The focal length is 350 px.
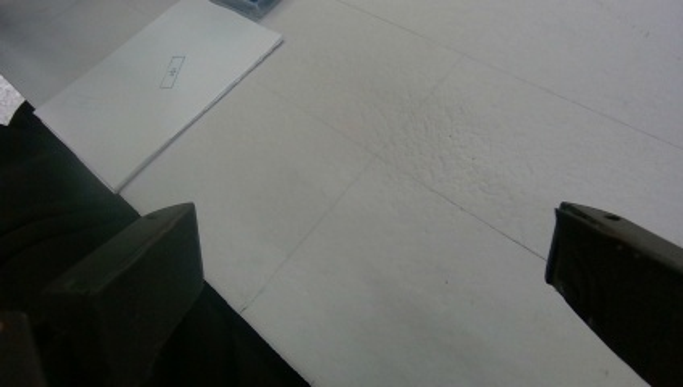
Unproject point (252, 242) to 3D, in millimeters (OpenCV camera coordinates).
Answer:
(-46, 26, 182)

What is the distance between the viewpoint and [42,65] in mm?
265

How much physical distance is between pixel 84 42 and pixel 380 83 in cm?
23.7

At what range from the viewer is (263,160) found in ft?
0.667

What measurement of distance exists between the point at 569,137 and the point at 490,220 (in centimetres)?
6.7

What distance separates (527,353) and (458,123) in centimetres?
12.0

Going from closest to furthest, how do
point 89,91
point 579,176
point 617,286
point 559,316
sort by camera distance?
point 617,286, point 559,316, point 579,176, point 89,91

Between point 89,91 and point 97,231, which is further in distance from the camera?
point 89,91

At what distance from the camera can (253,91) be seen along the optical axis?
22.8 cm

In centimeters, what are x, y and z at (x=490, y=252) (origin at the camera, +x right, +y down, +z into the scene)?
(7.1, 2.8, 16.5)

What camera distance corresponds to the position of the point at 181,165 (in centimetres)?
20.9

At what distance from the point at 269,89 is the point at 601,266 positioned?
0.660 feet

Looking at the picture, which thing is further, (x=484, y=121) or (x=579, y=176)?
(x=484, y=121)

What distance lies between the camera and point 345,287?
0.166 metres

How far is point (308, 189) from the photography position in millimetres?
191

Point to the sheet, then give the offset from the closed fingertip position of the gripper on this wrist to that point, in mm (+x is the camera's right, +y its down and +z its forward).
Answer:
[152, 89], offset (-138, -77, 126)

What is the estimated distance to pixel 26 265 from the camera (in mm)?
185

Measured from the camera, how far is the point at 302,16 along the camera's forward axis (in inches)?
10.03
